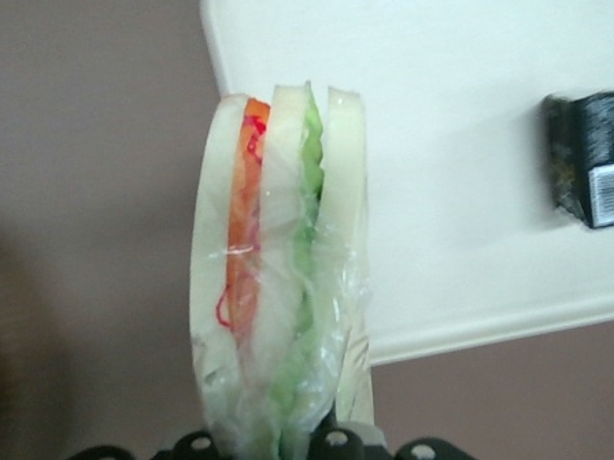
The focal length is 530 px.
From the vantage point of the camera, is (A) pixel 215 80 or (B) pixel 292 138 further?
(A) pixel 215 80

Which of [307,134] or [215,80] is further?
[215,80]

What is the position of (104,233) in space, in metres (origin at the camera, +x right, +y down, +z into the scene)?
(-0.132, 0.002, 0.360)

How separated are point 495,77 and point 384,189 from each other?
0.10 m

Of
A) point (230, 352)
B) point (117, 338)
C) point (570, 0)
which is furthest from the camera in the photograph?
point (117, 338)

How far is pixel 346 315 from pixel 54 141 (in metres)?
0.28

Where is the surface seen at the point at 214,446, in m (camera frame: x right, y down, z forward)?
(-0.020, 0.046, 0.116)

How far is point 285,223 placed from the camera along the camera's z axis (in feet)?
0.46

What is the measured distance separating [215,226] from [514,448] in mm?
332

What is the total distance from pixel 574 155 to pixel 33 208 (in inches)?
13.19

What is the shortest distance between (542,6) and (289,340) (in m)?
0.27

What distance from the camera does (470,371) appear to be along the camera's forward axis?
365 mm

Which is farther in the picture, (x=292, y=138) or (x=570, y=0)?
(x=570, y=0)

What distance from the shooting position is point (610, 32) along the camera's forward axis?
301 millimetres

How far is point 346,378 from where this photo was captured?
14.3 centimetres

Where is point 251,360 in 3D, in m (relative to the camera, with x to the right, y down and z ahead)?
(-0.013, 0.031, 0.129)

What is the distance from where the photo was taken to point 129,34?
1.072 feet

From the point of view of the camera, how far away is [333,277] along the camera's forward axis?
140mm

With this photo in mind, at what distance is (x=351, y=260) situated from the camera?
144mm

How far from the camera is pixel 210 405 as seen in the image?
12.8cm

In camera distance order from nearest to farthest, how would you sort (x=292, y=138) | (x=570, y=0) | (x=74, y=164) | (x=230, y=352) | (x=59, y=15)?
(x=230, y=352) < (x=292, y=138) < (x=570, y=0) < (x=59, y=15) < (x=74, y=164)

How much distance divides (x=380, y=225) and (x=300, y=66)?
0.363 ft

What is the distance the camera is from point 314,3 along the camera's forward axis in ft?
1.02
